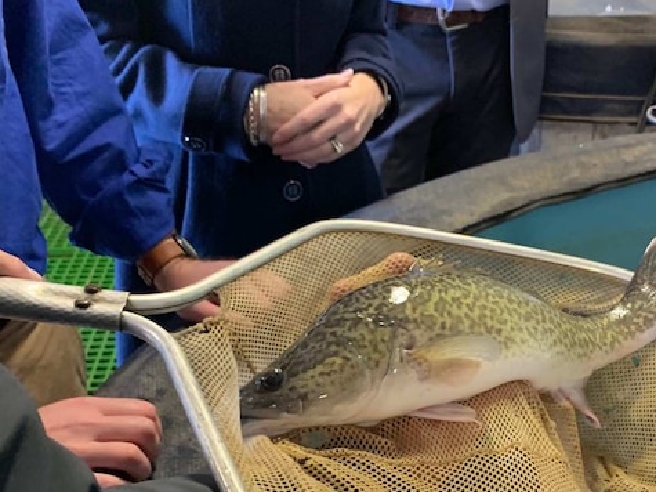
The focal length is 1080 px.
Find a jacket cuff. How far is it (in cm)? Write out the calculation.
Position in the image: (218, 112)
Edges: (211, 152), (225, 68)
Span in the image = sqrt((225 - 211)**2 + (152 - 68)**2) = 85 px
Actual span ~ 10.4 cm
Distance from the camera = focal length * actual span / span in the image = 1080 * 10.4 / 85 = 132.1 cm
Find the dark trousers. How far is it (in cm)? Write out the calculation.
Position in the image: (448, 101)
Edges: (412, 185), (499, 7)
Span in the image = sqrt((499 - 412)**2 + (185 - 7)**2) = 198 px
Actual span ~ 36.3 cm
Distance from the camera = focal length * actual span / span in the image = 1080 * 36.3 / 198 = 198.0 cm
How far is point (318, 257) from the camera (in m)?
1.086
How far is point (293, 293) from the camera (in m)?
1.066
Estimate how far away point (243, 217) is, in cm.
147.8
